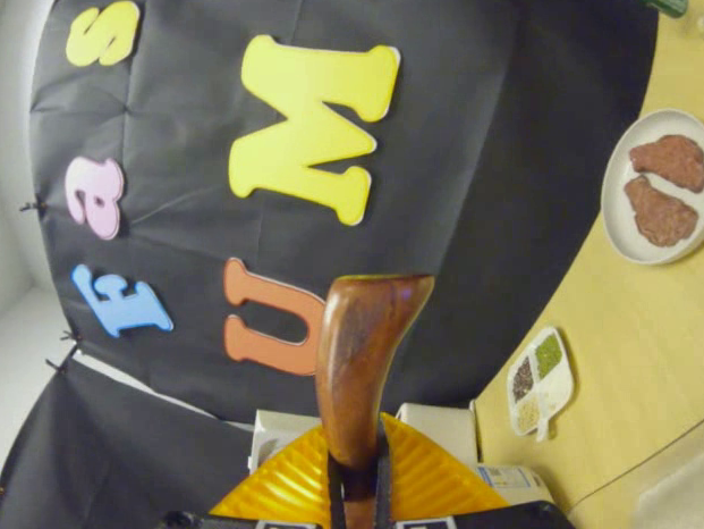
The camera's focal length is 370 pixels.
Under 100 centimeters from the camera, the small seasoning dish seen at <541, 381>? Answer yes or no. Yes.
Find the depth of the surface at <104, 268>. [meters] 0.849 meters.
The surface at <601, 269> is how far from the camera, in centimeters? 43.2 centimeters.
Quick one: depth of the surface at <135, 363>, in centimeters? 98.1 centimeters.
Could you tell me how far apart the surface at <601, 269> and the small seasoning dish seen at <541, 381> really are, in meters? 0.221 meters.
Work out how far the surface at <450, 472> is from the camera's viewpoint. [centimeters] 9.1 centimeters.
